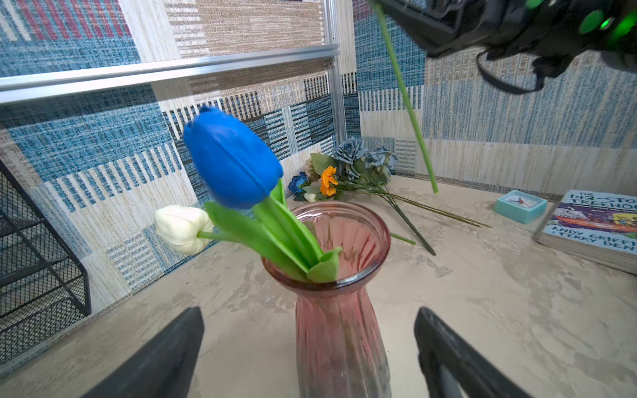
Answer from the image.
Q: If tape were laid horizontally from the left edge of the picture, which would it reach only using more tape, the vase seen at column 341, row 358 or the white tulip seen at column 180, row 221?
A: the vase
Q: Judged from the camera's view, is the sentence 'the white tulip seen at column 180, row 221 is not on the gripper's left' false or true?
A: false
